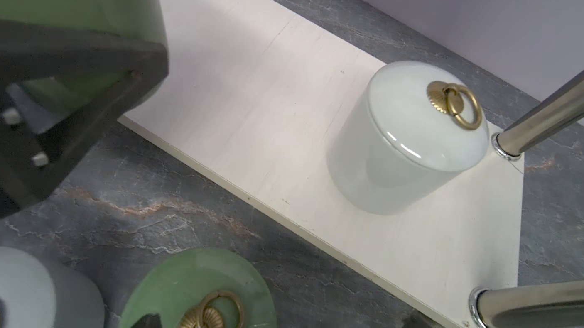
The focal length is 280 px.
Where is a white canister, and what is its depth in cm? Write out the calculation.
Location: (413, 135)
Opposite edges: (369, 82), (434, 189)
Size in the image = √((434 − 369)² + (189 − 82)²) = 125 px
Physical size ≈ 7.1 cm
Depth = focal length × physical size / size in the image = 280 × 7.1 / 125 = 15.9 cm
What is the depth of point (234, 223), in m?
0.258
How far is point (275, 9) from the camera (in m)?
0.298
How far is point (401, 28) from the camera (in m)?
0.447
